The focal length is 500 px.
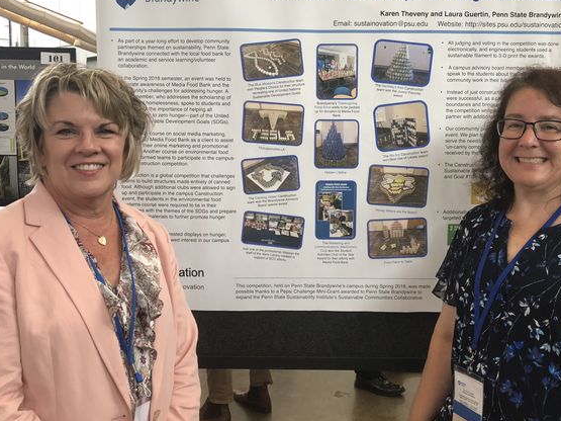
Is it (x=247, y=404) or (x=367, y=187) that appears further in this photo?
(x=247, y=404)

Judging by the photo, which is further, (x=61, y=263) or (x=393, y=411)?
(x=393, y=411)

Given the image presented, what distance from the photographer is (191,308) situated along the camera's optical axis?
1.74 m

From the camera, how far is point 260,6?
1.63 metres

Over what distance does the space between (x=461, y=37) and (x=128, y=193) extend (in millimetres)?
1228

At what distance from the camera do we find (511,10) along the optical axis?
5.22 ft

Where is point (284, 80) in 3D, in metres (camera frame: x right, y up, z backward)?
(0.01, 0.43, -1.66)

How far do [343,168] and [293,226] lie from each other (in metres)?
0.26

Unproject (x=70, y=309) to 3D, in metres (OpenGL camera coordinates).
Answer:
(-0.46, -0.21, -1.12)

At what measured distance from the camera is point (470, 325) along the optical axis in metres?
1.25

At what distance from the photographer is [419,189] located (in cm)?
169

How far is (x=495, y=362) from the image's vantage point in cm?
117

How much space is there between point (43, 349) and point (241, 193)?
797 millimetres

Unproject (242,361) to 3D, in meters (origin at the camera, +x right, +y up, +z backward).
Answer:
(-0.13, -0.53, -1.78)

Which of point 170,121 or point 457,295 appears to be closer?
point 457,295

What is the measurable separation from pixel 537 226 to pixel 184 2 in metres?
1.26

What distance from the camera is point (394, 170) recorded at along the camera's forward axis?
5.52ft

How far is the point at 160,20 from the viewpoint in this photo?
5.40ft

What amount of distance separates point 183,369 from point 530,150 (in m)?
1.07

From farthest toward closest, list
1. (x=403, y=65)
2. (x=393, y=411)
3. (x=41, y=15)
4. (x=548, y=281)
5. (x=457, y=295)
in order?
1. (x=41, y=15)
2. (x=393, y=411)
3. (x=403, y=65)
4. (x=457, y=295)
5. (x=548, y=281)

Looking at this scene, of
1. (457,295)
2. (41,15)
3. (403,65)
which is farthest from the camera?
(41,15)

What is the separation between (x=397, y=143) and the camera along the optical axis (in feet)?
5.48

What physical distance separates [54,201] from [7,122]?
180cm
